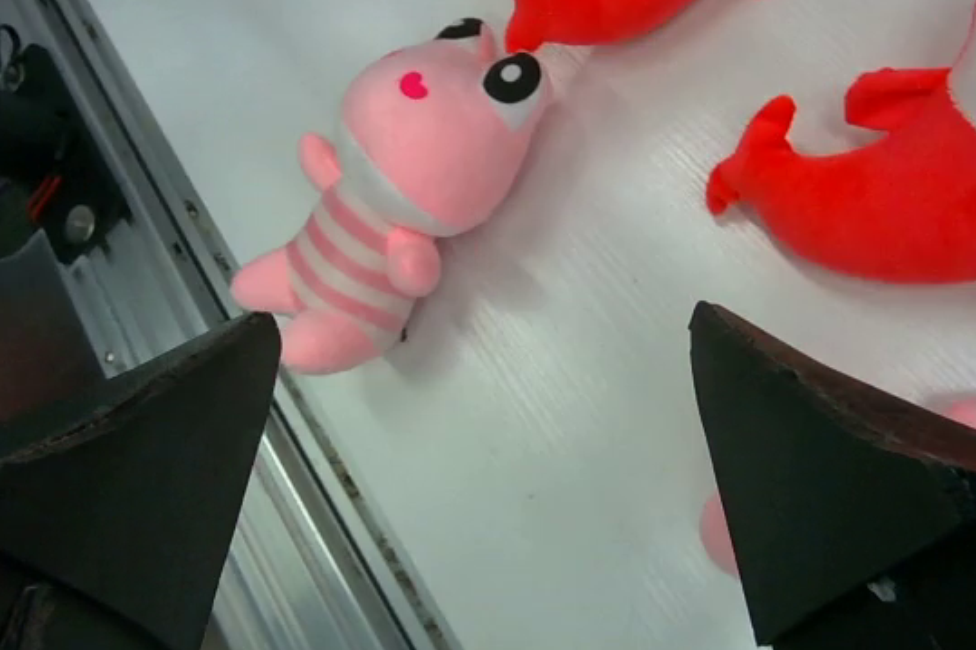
Check the distance from my fingertips to the red shark located at (967, 191). Give it in meters.
0.210
Would you say the pink plush toy located at (440, 116) is left or right of the gripper?
left
If I'm looking through this camera, how far away is the pink plush toy located at (440, 116)? Give it in meters.
0.332
right of the claw: the striped torso located at (335, 254)? (yes/no)
No
Measured only along the gripper's pointing direction, how far away from the fingertips is the striped torso located at (335, 254)? Give it in meters.
0.143
